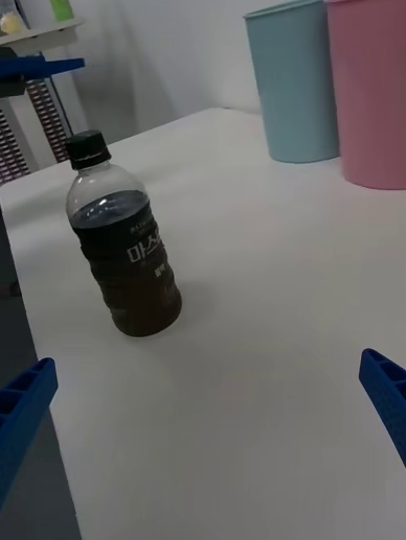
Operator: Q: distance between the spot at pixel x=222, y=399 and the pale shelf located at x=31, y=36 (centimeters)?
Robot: 141.8 cm.
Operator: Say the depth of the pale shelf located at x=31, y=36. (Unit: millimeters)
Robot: 1285 mm.
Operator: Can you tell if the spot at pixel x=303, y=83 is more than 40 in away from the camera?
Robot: No.
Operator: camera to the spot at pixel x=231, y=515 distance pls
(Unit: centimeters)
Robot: 23.6 cm.
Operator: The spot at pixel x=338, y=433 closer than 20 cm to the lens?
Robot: No.
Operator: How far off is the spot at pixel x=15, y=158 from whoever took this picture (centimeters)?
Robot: 323.4 cm.
